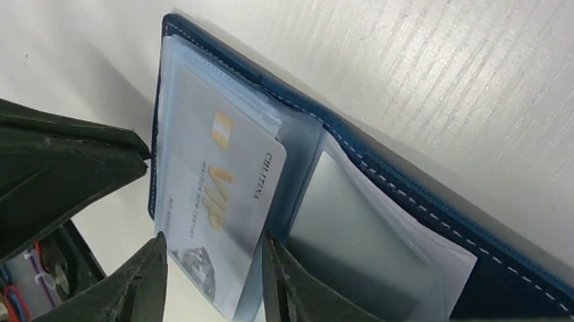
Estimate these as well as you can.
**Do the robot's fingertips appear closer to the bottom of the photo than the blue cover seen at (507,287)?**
No.

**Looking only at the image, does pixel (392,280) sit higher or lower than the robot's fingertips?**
Pixel (392,280) is lower in the image.

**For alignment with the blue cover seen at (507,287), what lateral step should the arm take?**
About 6.5 centimeters to the right.

